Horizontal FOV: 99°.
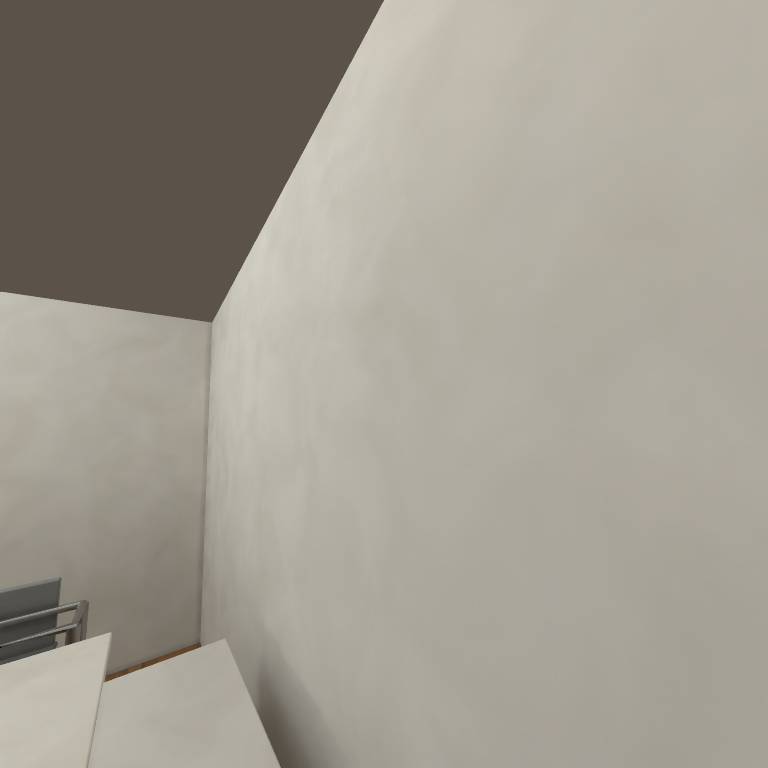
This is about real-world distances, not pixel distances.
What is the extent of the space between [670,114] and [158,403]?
313.6 cm

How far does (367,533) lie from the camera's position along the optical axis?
75.6 cm

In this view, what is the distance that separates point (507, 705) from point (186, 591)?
2.93 meters

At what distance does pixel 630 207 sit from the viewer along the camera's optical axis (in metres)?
0.37

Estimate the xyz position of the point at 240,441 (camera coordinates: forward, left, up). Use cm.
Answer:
(181.8, 80.0, -32.1)

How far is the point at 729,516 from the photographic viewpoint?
0.29 m

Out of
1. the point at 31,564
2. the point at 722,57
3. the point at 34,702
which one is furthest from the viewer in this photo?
the point at 31,564

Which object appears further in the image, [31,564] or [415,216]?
[31,564]

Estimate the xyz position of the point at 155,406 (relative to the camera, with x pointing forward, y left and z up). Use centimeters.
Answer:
(260.3, 182.5, -18.0)

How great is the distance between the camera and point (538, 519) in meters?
0.43

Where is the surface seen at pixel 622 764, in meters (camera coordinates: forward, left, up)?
(0.346, -0.253, -0.404)

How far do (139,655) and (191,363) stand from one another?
2164 millimetres

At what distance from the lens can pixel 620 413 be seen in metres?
0.36

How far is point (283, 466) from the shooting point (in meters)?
1.24

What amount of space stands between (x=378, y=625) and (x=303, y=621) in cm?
44.9

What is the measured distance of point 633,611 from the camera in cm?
34.5

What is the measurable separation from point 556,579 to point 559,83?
655mm

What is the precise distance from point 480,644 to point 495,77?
895 millimetres

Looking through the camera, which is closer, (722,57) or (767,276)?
(767,276)

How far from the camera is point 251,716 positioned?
93.6 cm

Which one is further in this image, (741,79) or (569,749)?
(569,749)

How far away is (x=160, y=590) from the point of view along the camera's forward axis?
2.44m

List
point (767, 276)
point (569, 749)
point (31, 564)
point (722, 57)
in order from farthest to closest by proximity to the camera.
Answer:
point (31, 564) → point (569, 749) → point (722, 57) → point (767, 276)
